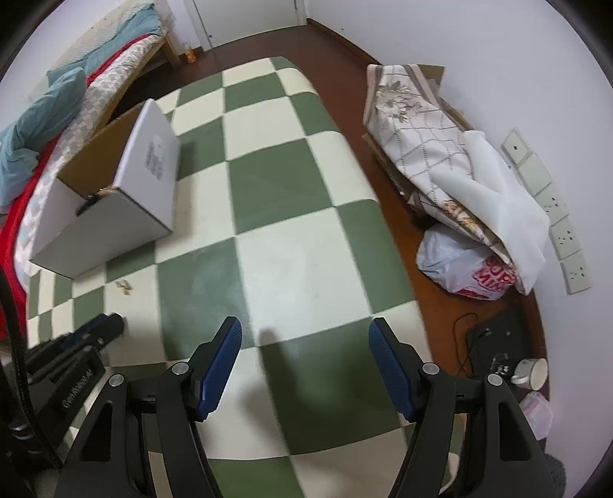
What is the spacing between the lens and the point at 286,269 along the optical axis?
0.515 feet

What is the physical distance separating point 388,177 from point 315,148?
0.588 meters

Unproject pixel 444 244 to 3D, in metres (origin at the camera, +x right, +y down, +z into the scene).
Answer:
(0.333, -0.036, 0.494)

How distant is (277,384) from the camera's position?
134mm

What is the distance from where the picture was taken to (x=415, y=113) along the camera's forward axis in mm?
482

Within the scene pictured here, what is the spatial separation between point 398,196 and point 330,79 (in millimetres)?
762

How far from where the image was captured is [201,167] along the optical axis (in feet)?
0.645

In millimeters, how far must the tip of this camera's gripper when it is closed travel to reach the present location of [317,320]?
17

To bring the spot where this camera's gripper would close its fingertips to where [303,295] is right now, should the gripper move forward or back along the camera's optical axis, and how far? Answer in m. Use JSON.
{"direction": "forward", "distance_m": 0.021}

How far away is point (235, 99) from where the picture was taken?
0.231 metres

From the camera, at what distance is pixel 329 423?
122mm

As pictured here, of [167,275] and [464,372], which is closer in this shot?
[167,275]

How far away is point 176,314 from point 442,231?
56.6 centimetres

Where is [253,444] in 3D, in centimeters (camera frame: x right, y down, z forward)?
(-3.4, 12.4, 12.0)

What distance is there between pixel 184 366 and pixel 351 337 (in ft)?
0.327

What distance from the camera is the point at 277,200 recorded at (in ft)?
0.574

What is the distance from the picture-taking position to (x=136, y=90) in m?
1.233

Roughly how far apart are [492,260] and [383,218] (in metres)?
0.406

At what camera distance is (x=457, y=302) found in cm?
54.1

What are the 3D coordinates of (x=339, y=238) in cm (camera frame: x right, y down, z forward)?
(2.4, -1.5, 16.0)

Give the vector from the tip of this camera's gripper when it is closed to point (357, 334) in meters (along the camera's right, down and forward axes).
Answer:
(0.031, 0.009, 0.010)

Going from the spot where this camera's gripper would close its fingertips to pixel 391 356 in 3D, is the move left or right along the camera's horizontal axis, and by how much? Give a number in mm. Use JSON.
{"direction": "right", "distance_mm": 31}

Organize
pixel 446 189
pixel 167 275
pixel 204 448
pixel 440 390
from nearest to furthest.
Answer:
pixel 440 390, pixel 204 448, pixel 167 275, pixel 446 189

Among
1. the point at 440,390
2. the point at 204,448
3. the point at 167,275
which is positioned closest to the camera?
the point at 440,390

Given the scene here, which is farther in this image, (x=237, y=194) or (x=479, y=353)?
(x=479, y=353)

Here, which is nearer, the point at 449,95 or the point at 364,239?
the point at 364,239

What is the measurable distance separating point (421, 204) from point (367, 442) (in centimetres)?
50.1
